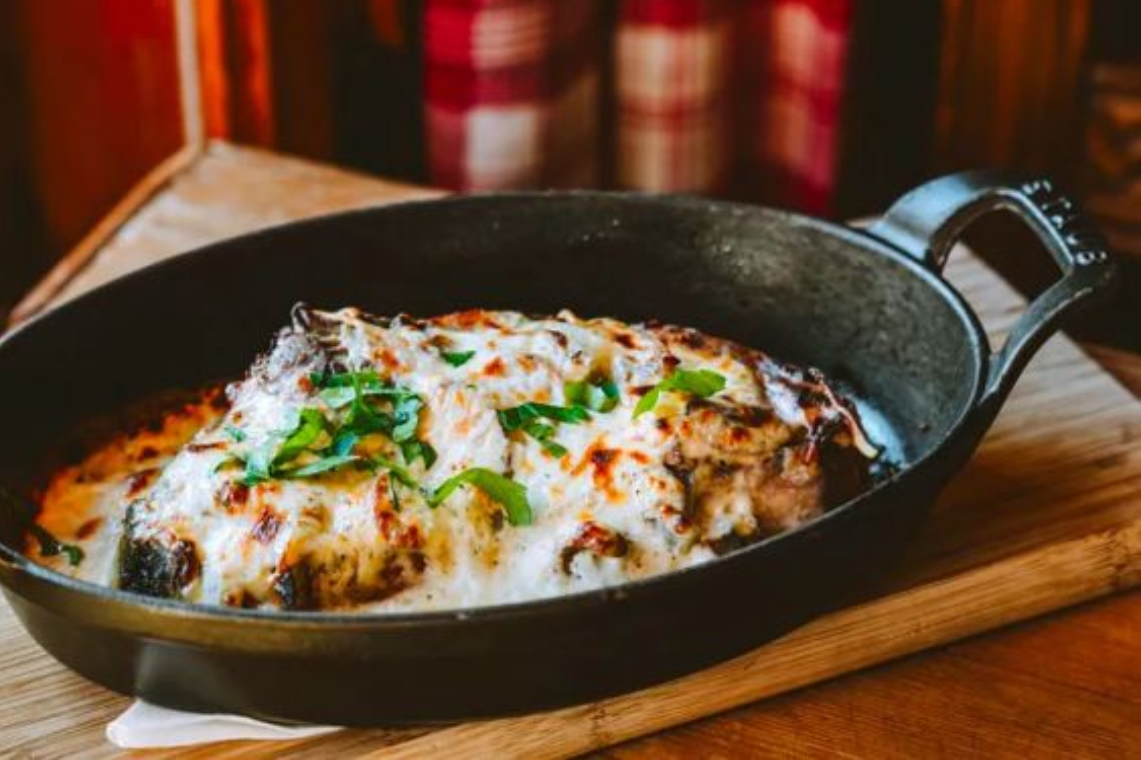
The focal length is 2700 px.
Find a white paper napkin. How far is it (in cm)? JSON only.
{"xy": [195, 728], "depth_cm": 59.0}
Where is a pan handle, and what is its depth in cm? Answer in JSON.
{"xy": [1042, 215], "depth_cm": 65.0}
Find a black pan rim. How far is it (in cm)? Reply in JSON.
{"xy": [459, 613], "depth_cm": 54.1}
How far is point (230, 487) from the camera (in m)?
0.603
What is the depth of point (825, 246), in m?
0.685
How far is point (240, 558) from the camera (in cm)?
58.9
